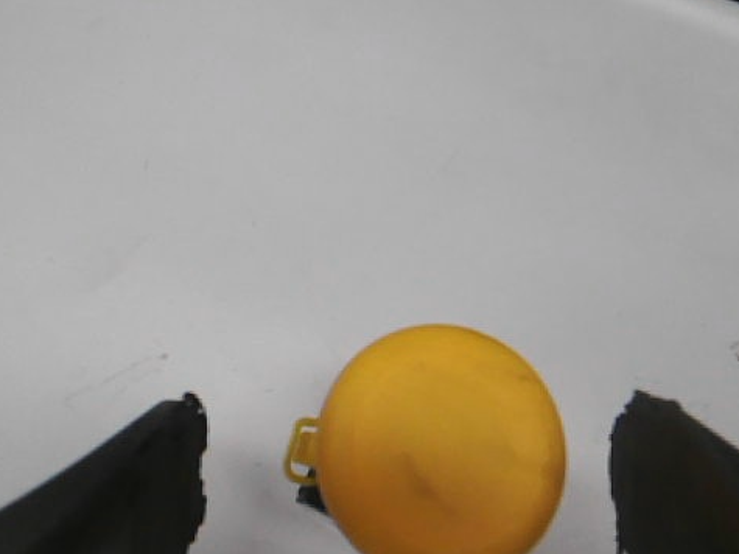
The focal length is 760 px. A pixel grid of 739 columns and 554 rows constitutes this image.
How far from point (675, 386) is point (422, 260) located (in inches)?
2.95

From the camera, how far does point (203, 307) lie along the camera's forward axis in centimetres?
19.7

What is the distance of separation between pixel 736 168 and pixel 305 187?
0.420 ft

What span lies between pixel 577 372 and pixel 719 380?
0.039m

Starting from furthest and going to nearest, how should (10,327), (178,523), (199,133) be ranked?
1. (199,133)
2. (10,327)
3. (178,523)

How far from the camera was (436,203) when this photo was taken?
21.2 centimetres

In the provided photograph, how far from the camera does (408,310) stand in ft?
0.658

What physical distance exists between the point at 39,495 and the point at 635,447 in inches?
3.13

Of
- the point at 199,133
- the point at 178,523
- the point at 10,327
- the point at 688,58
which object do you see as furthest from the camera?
the point at 688,58

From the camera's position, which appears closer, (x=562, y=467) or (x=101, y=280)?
(x=562, y=467)

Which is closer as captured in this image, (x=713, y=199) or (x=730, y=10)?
(x=713, y=199)

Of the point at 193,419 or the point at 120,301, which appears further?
the point at 120,301

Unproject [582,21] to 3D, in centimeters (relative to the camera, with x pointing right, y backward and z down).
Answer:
(6.7, -23.8, -8.1)

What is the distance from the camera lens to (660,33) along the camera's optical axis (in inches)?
9.40

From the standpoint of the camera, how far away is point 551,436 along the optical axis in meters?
0.117

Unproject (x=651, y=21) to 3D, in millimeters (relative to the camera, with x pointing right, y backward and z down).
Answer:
(90, -240, -82)

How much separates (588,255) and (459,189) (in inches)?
1.60

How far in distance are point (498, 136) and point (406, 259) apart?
0.048 m

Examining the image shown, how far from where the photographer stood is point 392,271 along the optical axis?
204 millimetres

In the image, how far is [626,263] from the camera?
0.688 ft

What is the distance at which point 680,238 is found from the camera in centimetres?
21.4

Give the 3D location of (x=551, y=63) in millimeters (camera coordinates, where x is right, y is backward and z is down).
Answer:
(56, -231, -66)

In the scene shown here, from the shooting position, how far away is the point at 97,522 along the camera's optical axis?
86 millimetres
